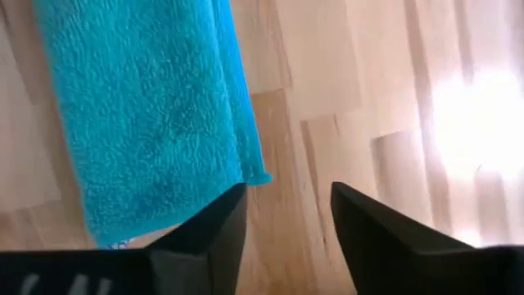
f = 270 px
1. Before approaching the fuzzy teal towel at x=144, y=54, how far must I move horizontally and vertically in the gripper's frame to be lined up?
6.9 cm left, 5.3 cm up
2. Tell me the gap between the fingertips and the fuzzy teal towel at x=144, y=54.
9.6 cm
